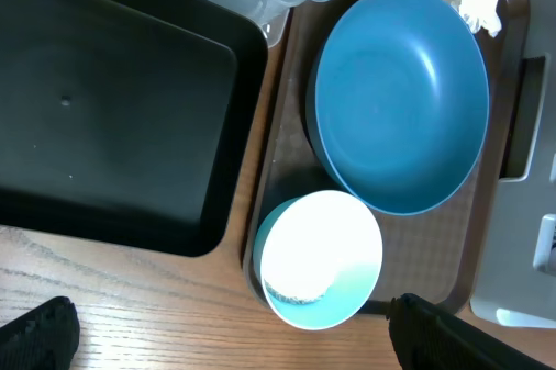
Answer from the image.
[request] does the gripper need to shift left to line up with the white tissue seen at (476, 7)
[reply] No.
[request] How far is the black tray seen at (68, 96) beyond where the jaws currently end, along the gripper axis in cm?
[reply] The forward offset of the black tray seen at (68, 96) from the gripper's fingertips along the gripper's pointing direction is 19.7 centimetres.
[request] With depth held fixed, what translation aligns the gripper with the black tray seen at (68, 96) in cm?
[reply] To point right at the black tray seen at (68, 96), I need to shift 12.1 centimetres to the left and 1.7 centimetres up.
[request] Tell me the along-axis distance from the gripper's tips to the white tissue seen at (476, 7). Answer in cm.
[reply] Along the gripper's pointing direction, the white tissue seen at (476, 7) lies ahead of the fingertips by 33.3 centimetres.
[request] Relative to the claw's center line in the wrist camera, how far up or down is the white tissue seen at (476, 7) in cm?
[reply] The vertical component of the white tissue seen at (476, 7)'s offset from the gripper axis, in the wrist image, is 8.0 centimetres up.
[request] Approach-axis distance from fingertips to the blue bowl seen at (398, 98), please. Answer in cm.
[reply] Projected onto the approach axis, the distance from the fingertips to the blue bowl seen at (398, 98) comes to 29.8 centimetres.
